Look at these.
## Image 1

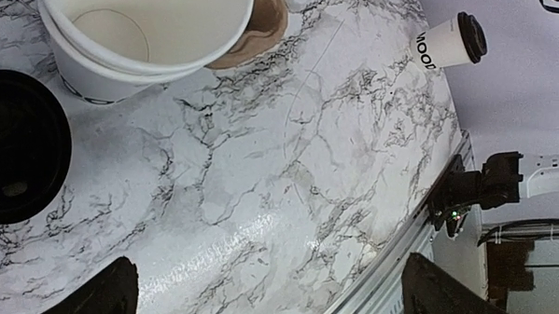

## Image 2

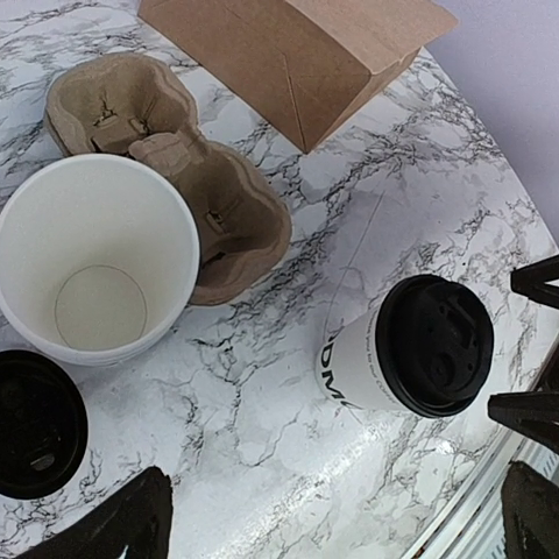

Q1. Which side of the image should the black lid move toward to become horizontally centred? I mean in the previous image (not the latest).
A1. Right.

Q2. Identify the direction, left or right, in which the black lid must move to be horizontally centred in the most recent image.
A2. Right.

